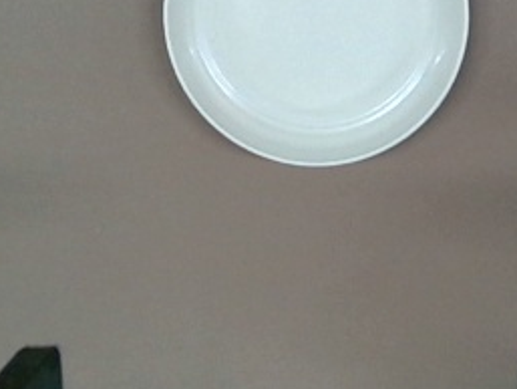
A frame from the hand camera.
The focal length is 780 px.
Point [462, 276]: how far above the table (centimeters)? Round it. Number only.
0

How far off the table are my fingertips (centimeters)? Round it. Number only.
38

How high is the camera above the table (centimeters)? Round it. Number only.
53

